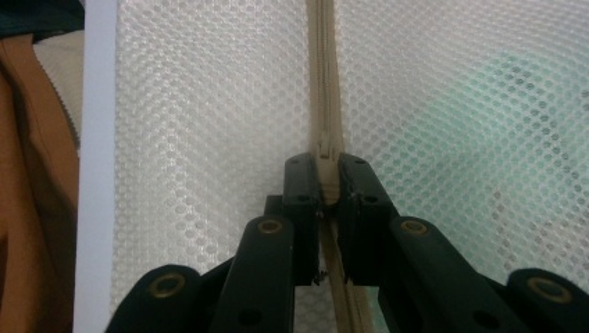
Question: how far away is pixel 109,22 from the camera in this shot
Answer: Approximately 13 cm.

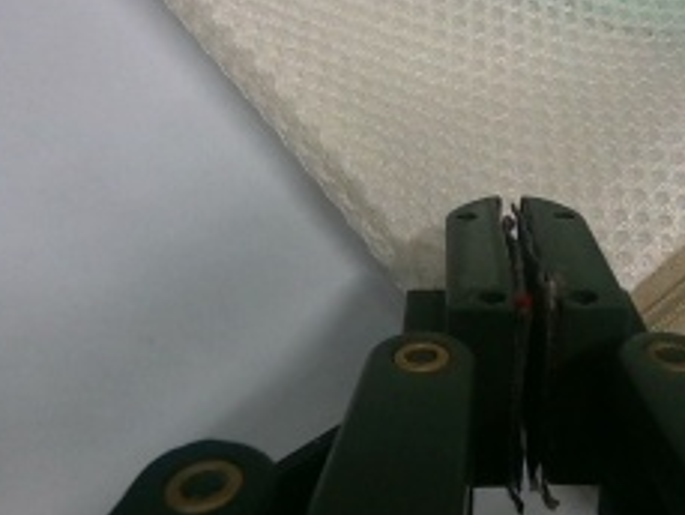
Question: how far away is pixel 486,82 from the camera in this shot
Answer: Approximately 13 cm.

